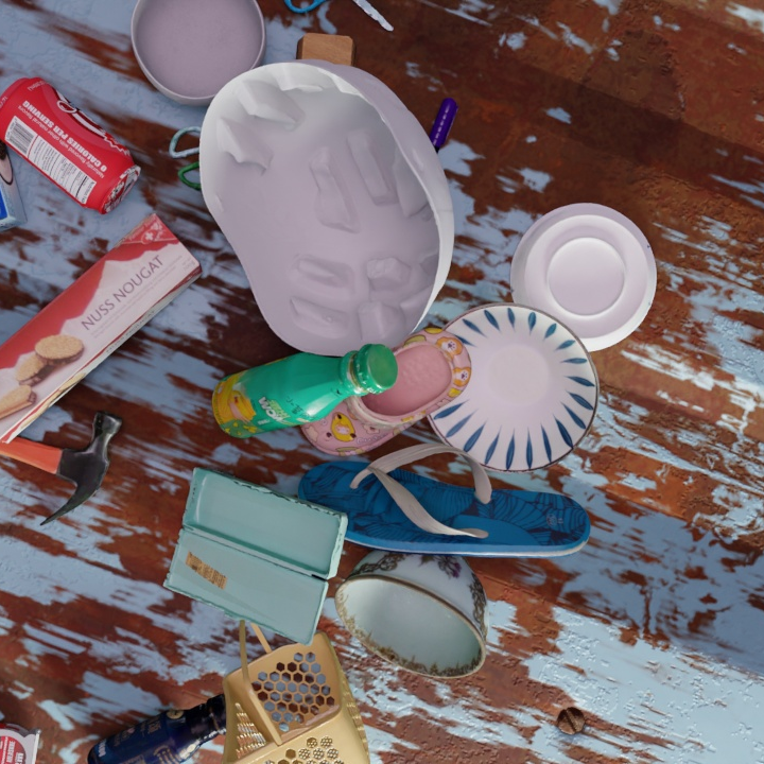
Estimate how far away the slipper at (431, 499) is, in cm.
96.3
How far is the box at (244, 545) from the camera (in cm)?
98.6
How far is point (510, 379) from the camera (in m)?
0.960
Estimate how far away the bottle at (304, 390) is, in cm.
94.5
